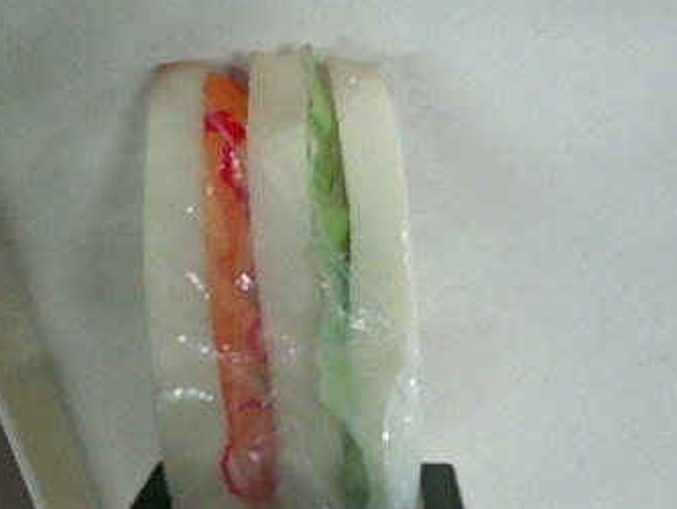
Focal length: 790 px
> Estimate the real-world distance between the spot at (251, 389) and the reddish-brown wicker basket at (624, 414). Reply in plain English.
I can't spot any reddish-brown wicker basket.
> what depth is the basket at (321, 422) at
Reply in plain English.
I can't spot any basket.
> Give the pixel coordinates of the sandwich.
(281, 359)
